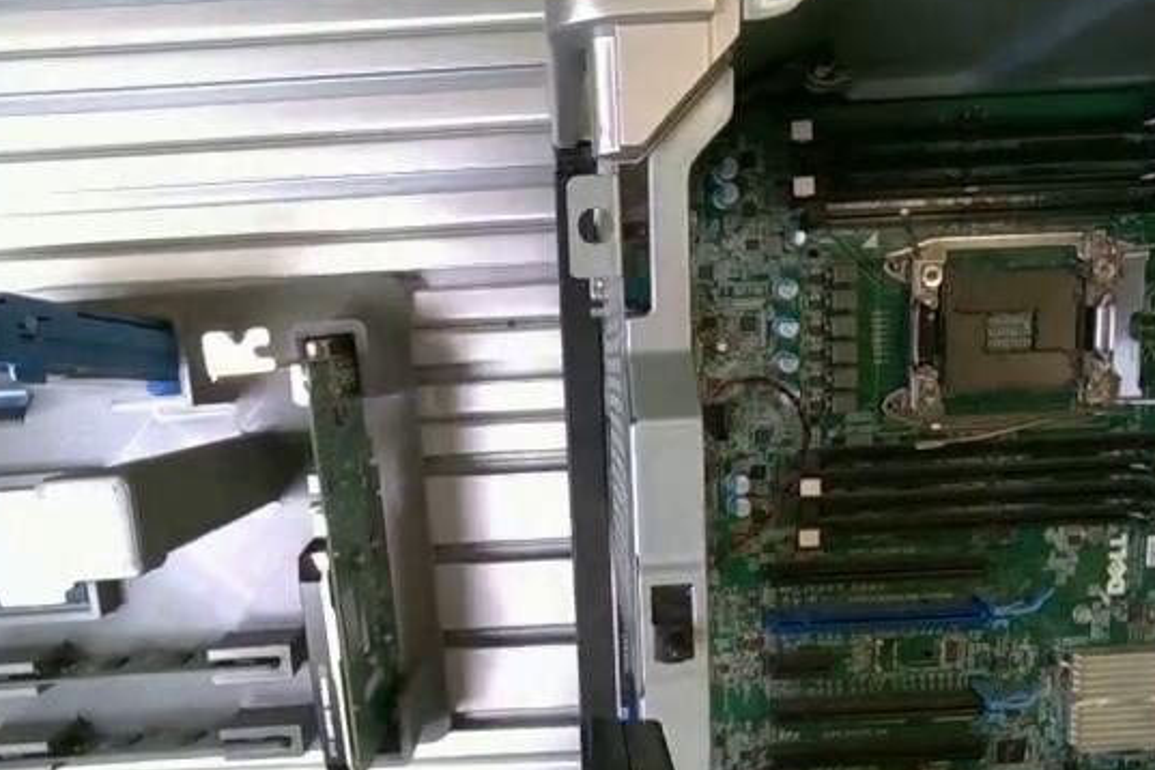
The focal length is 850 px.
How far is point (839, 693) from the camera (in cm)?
36.8
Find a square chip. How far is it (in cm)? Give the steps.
Position in the image: (1011, 321)
Edges: (943, 331), (1078, 331)
Apparent size = 1078 - 943 = 135 px
Real size: about 5.5 cm
Depth = focal length * real size / apparent size = 850 * 5.5 / 135 = 34.6 cm
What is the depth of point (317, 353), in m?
0.303
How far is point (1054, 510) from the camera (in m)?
0.352
